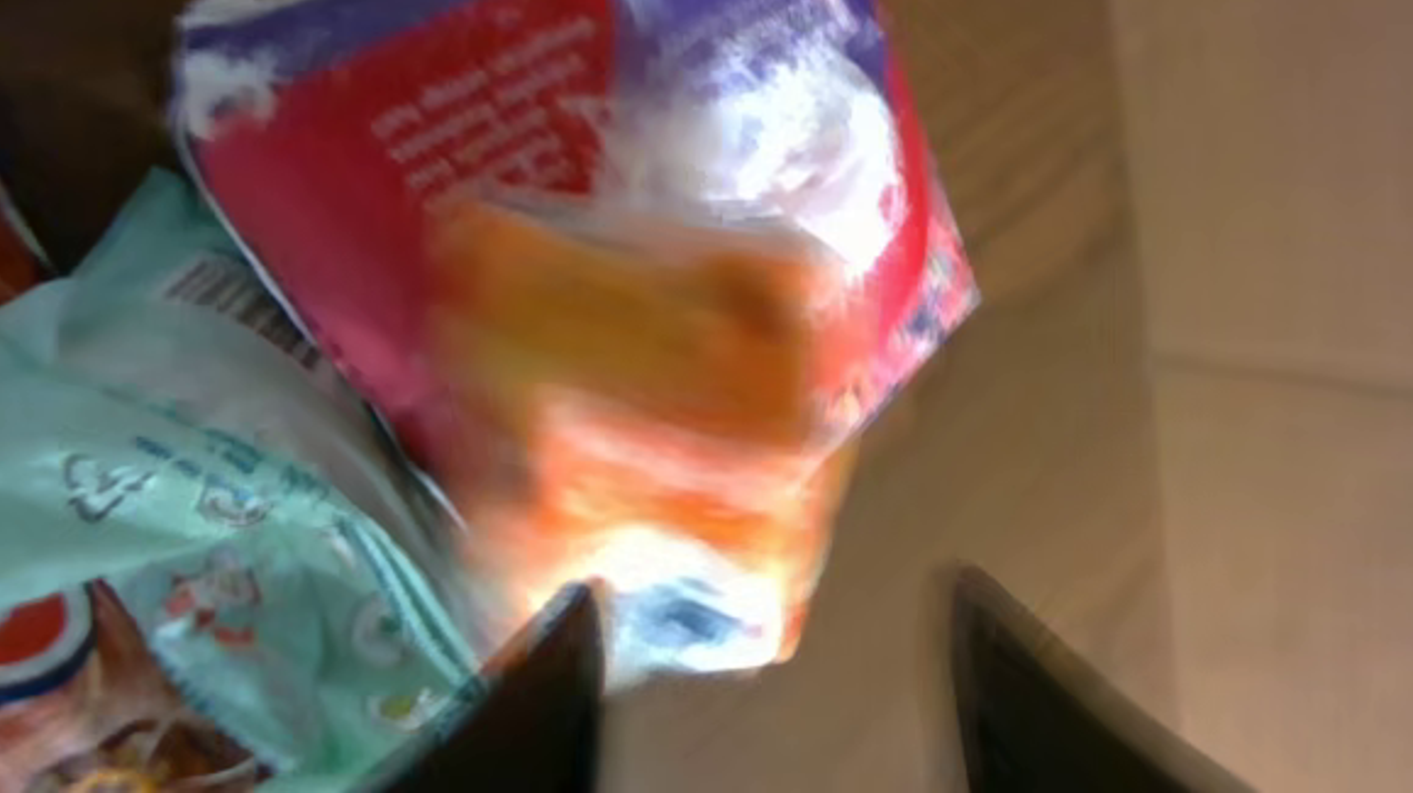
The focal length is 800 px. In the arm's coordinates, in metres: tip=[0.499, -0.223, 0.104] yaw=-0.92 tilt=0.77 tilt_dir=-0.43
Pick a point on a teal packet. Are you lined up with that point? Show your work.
Teal packet: pixel (211, 523)
Where the gripper would land if lowered vertically: (614, 566)
Offset right in the image: about -0.047 m
Offset up in the image: about 0.009 m
Image right, in the arm's axes = (cos(yaw), sin(yaw)) = (cos(-0.92), sin(-0.92)) = (0.606, -0.796)
Image up, in the arm's axes = (-sin(yaw), cos(yaw)) = (0.796, 0.606)
Move = offset right * image right + offset up * image up = -0.047 * (0.606, -0.796) + 0.009 * (0.796, 0.606) = (-0.021, 0.043) m
Target = tip + move = (0.499, -0.223) + (-0.021, 0.043) = (0.478, -0.180) m
Length of the move = sqrt((-0.021)^2 + 0.043^2) = 0.048 m
Lined up (within 0.02 m)? 0.048 >= 0.02, so no
